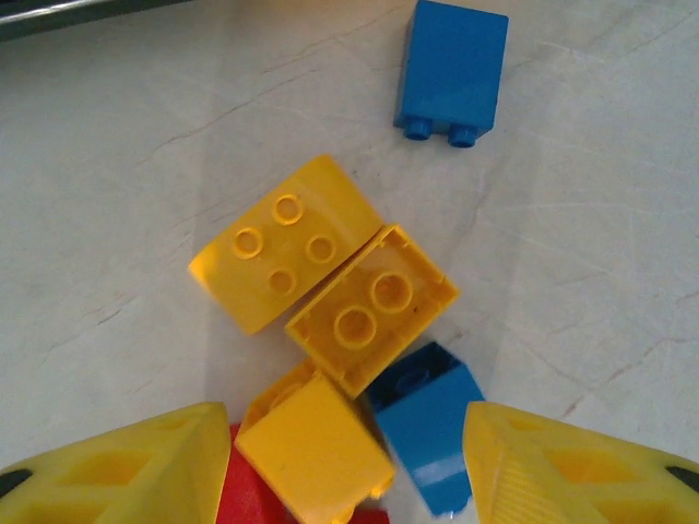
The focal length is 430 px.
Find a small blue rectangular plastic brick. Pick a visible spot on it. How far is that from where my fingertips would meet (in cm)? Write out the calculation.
Where the fingertips would meet: at (346, 425), depth ≈ 9.3 cm
Small blue rectangular plastic brick: at (454, 44), depth ≈ 14.0 cm
Forward = object depth - fingertip depth = 14.0 - 9.3 = 4.7 cm
Right of the fingertips ≈ 3.6 cm
Down from the fingertips ≈ -10.7 cm
Total distance = √(forward² + right² + down²) = √(4.7² + 3.6² + (-10.7)²) = 12.2 cm
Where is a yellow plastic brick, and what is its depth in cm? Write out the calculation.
Location: (304, 228)
Edge pixels: (218, 300), (355, 186)
Apparent size = √((355 - 218)² + (300 - 186)²) = 178 px
Physical size ≈ 5.9 cm
Distance from the camera = focal length · physical size / apparent size = 430 · 5.9 / 178 = 14.3 cm
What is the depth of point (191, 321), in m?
0.153
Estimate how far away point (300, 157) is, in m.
0.153
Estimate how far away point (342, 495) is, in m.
0.127
